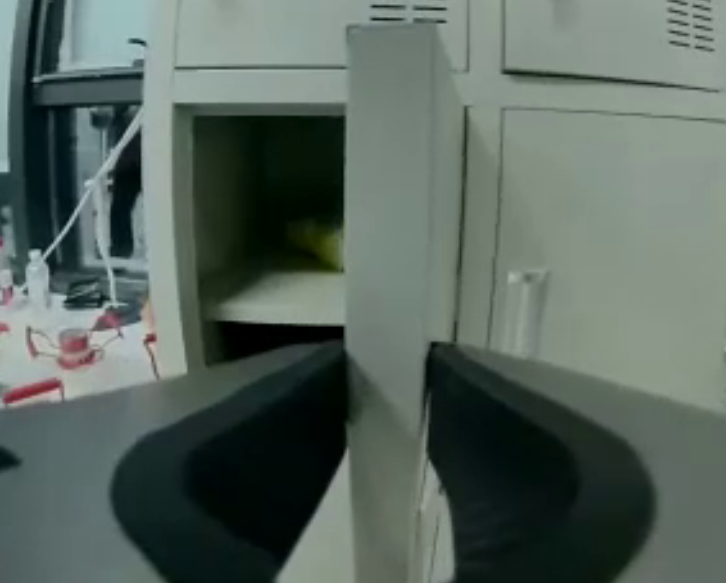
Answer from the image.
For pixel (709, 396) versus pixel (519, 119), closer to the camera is pixel (519, 119).
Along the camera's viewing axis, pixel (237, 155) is 50.8 centimeters out.
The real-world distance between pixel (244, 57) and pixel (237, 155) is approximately 24.1 centimeters.
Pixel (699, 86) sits 26.6 centimeters from the camera.
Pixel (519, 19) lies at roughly 25.4 centimeters from the camera.
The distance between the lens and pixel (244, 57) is 27.8 centimeters.
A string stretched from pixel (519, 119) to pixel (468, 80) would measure 5.6 centimeters.
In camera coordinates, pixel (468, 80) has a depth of 27.8 centimeters.
